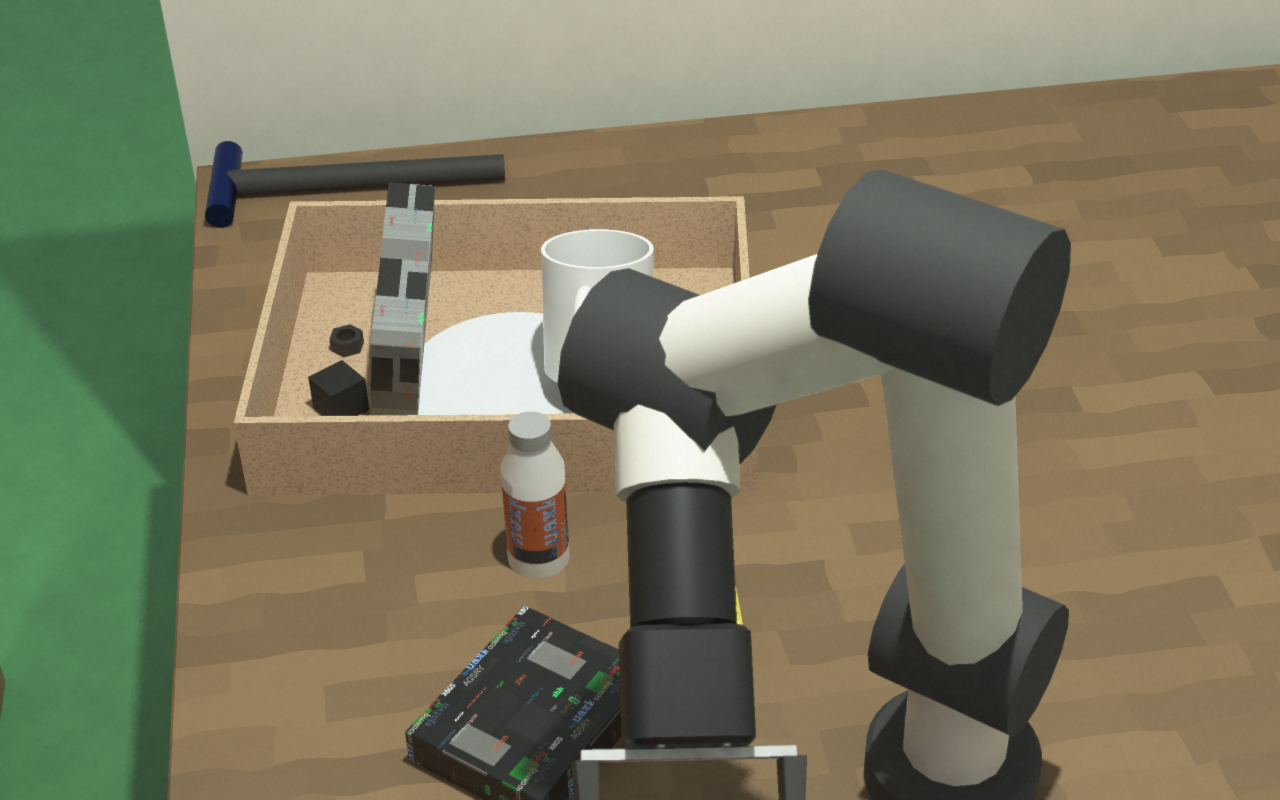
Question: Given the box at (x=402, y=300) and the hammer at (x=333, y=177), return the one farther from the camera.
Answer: The hammer

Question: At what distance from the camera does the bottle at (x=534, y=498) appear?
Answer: 1.39 m

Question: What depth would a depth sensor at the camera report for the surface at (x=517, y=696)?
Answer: 1.31 m

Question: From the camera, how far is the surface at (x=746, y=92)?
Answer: 1.98 m

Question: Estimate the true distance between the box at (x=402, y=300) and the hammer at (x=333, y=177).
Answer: 0.36 m

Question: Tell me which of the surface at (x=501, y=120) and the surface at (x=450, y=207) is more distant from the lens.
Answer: The surface at (x=501, y=120)

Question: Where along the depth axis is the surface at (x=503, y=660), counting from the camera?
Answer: 1.34 m

